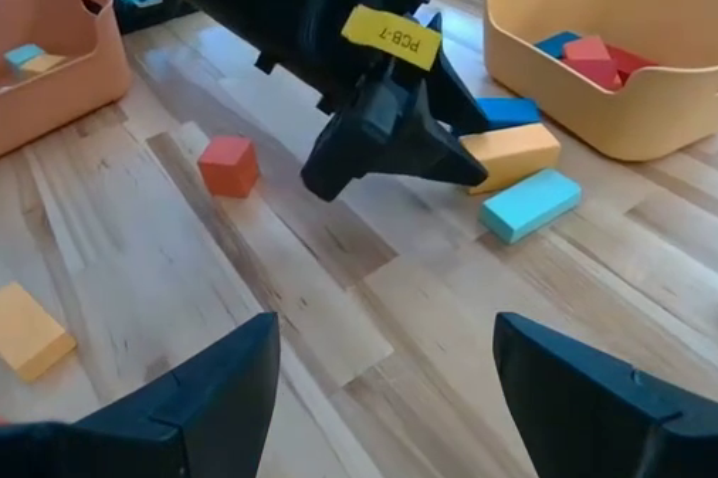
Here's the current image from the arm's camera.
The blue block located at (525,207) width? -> About 0.032 m
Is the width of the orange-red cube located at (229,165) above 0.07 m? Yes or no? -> No
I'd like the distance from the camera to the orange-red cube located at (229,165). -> About 0.309 m
